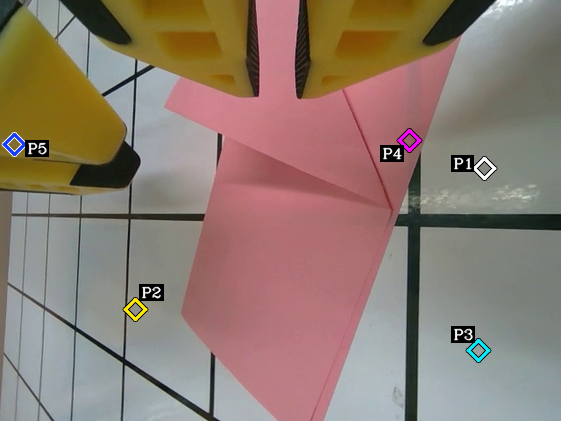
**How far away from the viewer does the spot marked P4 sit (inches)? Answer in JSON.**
{"value_in": 4.3}

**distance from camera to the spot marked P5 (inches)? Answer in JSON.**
{"value_in": 3.6}

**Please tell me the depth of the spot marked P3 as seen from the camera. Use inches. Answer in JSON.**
{"value_in": 3.7}

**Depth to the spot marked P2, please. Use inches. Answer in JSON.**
{"value_in": 9.1}

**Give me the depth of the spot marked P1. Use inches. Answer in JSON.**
{"value_in": 3.8}

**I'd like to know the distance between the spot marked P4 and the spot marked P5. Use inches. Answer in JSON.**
{"value_in": 4.5}

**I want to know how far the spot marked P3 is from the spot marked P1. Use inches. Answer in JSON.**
{"value_in": 2.0}

